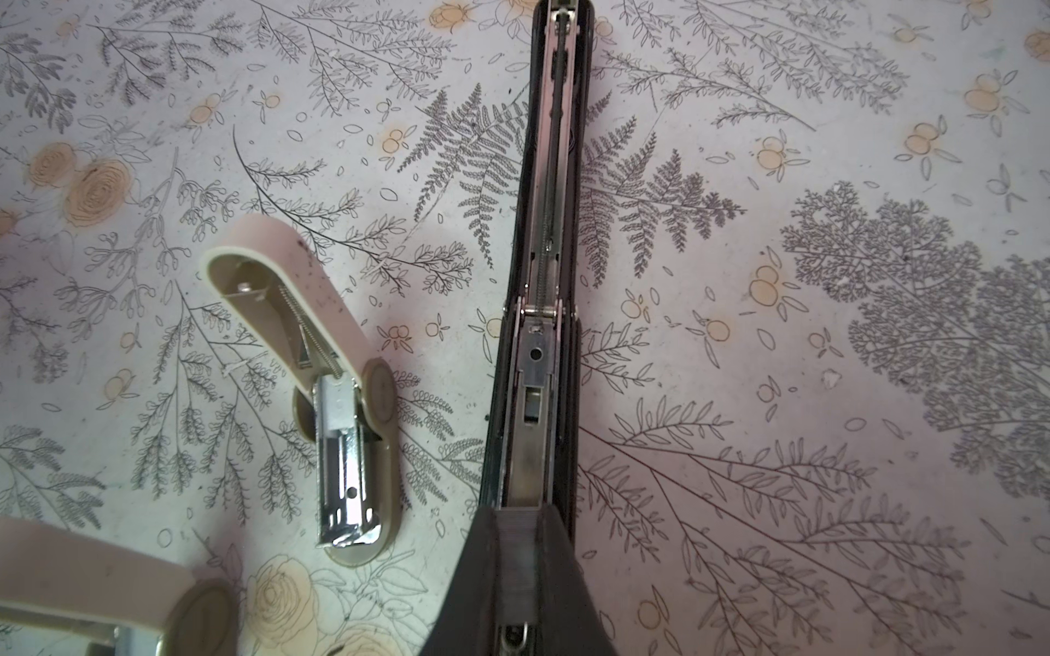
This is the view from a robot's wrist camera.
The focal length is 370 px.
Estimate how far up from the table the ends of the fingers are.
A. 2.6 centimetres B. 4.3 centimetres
B. 4.3 centimetres
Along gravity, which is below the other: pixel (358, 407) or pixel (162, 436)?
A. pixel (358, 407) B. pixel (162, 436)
B. pixel (162, 436)
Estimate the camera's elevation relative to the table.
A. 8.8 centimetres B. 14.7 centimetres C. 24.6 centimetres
B. 14.7 centimetres
